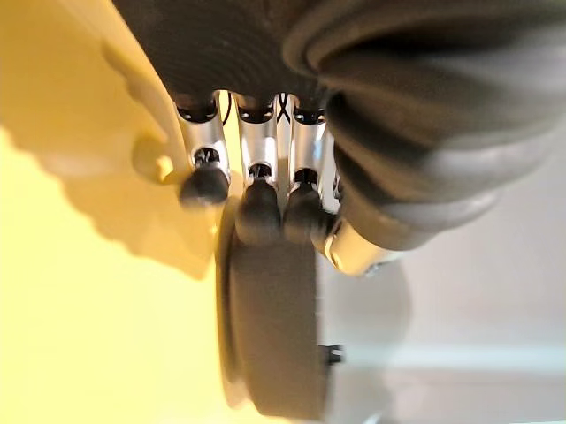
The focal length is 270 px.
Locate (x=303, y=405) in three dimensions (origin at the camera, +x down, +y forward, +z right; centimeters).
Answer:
(8.7, 12.6, 0.5)

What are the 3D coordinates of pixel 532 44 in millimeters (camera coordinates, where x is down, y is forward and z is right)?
(-25, 37, 34)

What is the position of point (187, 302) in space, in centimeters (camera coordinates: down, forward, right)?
(2.7, 8.9, -3.5)

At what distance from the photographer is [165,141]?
8.2 cm

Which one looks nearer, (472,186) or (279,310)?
(472,186)

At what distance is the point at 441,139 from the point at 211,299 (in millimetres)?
93

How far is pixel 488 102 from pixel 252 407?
15.4 centimetres

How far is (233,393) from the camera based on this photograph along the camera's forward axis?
0.120 metres

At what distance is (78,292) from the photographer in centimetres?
5.3

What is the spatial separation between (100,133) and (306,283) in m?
0.089

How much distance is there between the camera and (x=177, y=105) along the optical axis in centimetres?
7.5

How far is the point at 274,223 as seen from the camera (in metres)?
0.097

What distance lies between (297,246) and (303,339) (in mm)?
42

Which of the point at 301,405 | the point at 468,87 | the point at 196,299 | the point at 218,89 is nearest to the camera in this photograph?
the point at 468,87

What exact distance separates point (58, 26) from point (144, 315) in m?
0.073

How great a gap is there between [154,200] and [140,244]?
0.013 metres

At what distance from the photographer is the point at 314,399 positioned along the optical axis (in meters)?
0.125

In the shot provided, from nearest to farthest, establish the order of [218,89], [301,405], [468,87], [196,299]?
[468,87]
[218,89]
[196,299]
[301,405]

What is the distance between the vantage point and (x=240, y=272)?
0.376 ft

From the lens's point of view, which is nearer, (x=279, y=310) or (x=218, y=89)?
(x=218, y=89)

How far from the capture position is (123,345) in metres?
0.070

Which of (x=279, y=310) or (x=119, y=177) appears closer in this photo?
(x=119, y=177)

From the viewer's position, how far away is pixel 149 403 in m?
0.077
